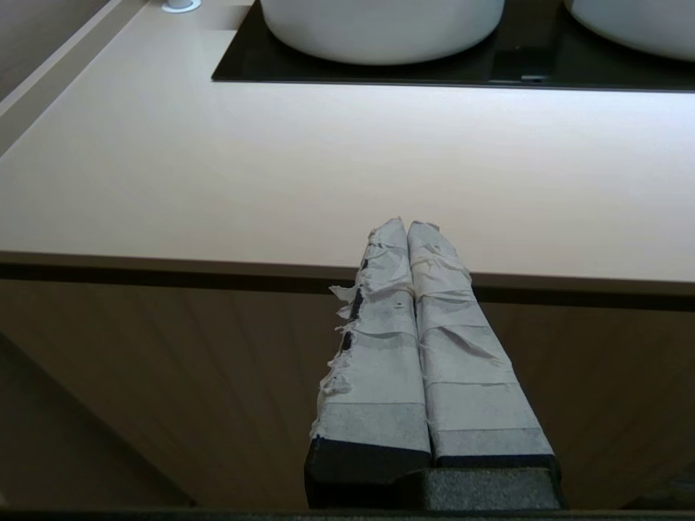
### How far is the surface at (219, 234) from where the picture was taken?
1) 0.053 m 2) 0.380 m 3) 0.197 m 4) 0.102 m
2

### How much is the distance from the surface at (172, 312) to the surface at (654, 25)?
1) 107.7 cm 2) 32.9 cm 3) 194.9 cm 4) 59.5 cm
4

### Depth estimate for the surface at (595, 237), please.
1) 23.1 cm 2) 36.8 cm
2

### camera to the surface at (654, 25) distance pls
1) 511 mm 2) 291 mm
1

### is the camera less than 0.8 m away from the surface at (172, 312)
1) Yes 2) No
1

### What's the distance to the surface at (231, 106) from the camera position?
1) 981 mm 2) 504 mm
2

